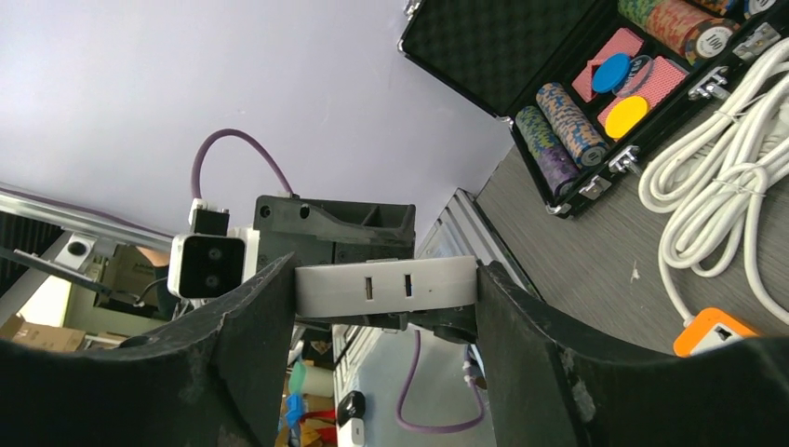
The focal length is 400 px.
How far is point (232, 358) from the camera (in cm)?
8.5
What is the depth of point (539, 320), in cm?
8.9
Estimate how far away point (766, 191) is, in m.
0.33
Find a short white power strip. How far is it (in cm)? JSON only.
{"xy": [415, 284], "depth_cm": 13.6}
